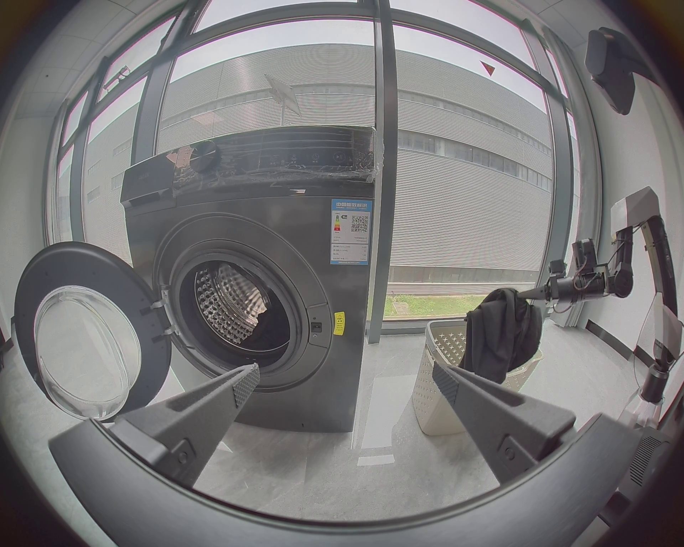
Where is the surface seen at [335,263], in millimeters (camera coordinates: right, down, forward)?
(-10, -17, 325)

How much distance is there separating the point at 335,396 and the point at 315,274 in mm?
349

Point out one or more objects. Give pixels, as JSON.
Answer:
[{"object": "round screw", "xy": [508, 451]}]

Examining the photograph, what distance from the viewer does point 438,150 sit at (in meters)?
0.808

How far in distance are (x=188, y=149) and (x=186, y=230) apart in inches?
6.34

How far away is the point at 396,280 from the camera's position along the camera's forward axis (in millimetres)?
1057

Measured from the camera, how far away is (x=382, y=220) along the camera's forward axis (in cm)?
81.0

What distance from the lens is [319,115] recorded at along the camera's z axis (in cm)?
76.4

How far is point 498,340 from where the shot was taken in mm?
330

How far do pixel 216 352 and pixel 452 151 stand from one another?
4.445ft

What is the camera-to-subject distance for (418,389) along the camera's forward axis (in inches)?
23.18

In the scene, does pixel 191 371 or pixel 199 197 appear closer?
pixel 199 197

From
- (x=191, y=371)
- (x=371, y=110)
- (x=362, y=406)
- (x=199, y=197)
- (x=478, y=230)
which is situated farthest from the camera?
(x=478, y=230)

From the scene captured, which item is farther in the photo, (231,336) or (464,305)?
(464,305)

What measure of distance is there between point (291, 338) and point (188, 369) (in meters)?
0.378

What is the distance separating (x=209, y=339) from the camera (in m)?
0.434

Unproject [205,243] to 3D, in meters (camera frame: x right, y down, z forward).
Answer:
(-0.268, -0.060, 0.314)

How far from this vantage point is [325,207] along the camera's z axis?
293mm
